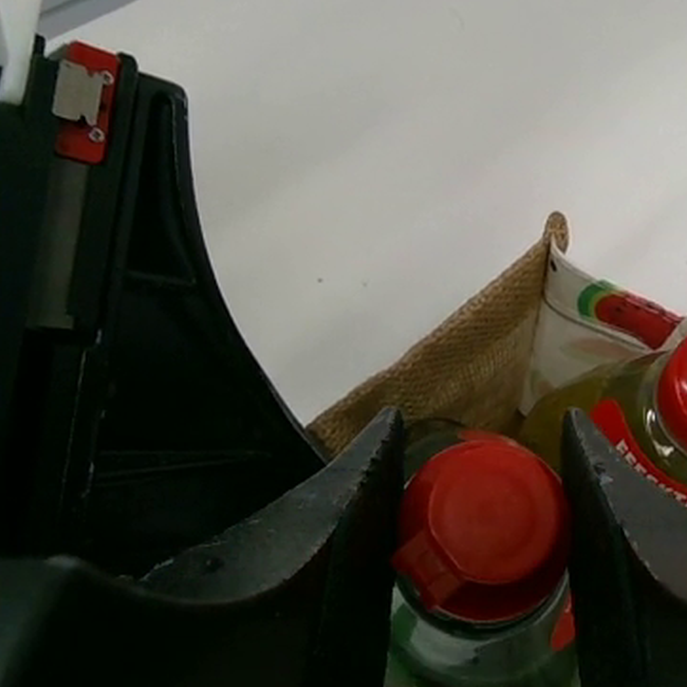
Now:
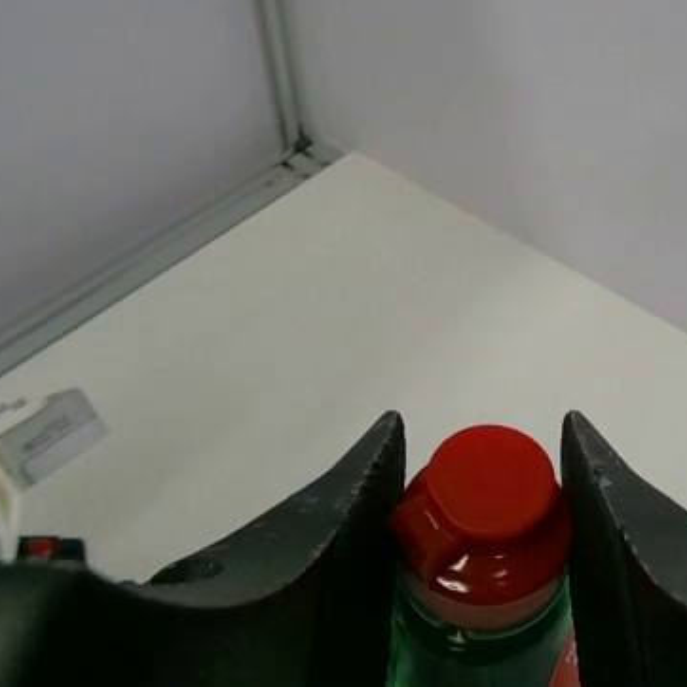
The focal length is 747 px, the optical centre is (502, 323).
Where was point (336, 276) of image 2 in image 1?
out of view
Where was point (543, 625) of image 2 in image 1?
moved
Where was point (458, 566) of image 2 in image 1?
moved
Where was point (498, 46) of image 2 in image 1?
out of view
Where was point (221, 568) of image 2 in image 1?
on the gripper
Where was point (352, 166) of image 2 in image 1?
out of view
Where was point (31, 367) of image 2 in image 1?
[116, 17]
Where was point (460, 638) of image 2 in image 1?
moved
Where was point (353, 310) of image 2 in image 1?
[540, 3]
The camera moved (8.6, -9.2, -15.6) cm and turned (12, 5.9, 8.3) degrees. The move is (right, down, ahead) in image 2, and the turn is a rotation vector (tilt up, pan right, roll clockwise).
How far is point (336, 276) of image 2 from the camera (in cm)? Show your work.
In image 1: out of view, so can't triangulate
Estimated depth: about 71.7 cm
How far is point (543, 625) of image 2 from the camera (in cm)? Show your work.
In image 1: it moved, so can't triangulate
Estimated depth: about 12.2 cm
